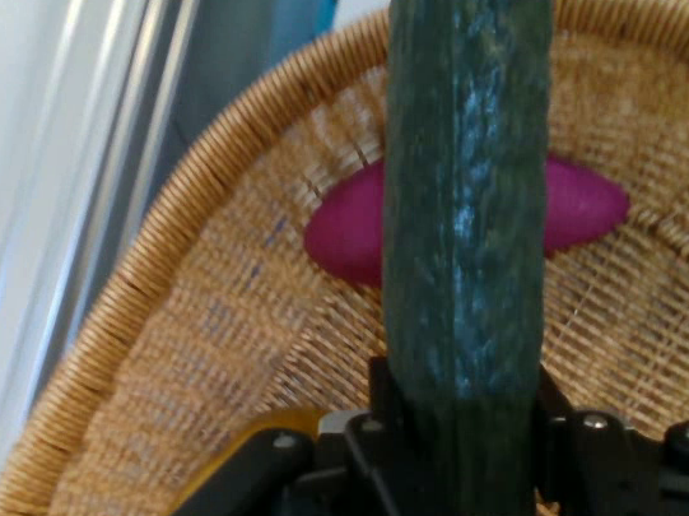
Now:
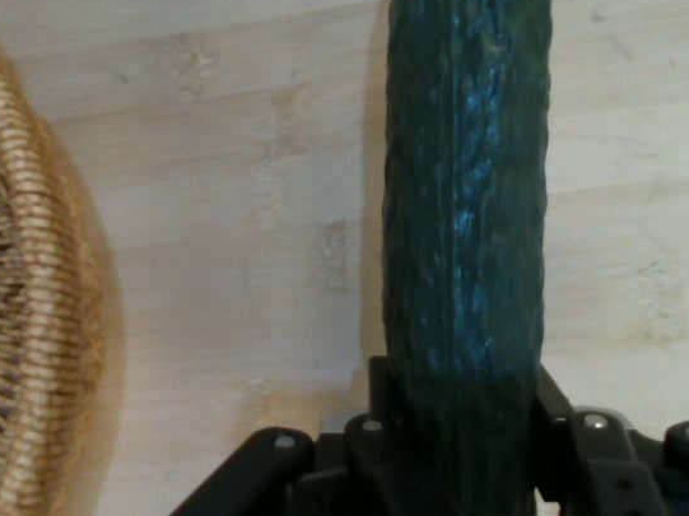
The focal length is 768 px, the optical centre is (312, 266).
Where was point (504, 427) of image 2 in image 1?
moved
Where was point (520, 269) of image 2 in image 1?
moved
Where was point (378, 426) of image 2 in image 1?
on the gripper
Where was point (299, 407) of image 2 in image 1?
out of view
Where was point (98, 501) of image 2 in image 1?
out of view
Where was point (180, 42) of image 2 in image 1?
out of view
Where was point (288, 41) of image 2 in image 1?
out of view
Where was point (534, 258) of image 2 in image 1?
moved
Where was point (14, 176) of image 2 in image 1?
out of view
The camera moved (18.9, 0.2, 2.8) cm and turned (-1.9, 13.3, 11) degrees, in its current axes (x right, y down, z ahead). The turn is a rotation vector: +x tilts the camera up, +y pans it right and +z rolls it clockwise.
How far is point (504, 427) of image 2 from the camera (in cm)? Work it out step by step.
Match in image 1: it moved, so can't triangulate
Estimated depth: about 15.0 cm
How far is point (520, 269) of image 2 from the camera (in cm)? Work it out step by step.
Match in image 1: it moved, so can't triangulate
Estimated depth: about 15.0 cm
